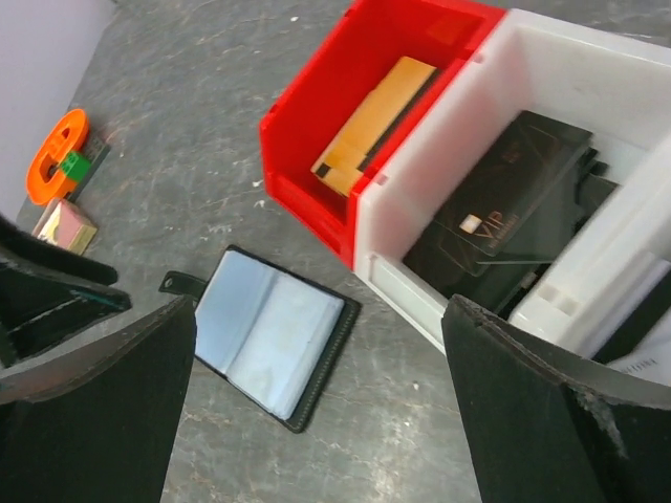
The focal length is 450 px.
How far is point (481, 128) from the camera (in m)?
0.288
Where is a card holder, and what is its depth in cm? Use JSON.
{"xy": [253, 283], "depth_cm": 38.5}
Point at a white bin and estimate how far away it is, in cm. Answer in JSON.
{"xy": [639, 91], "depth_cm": 22.7}
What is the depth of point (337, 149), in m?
0.370
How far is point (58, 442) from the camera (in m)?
0.072
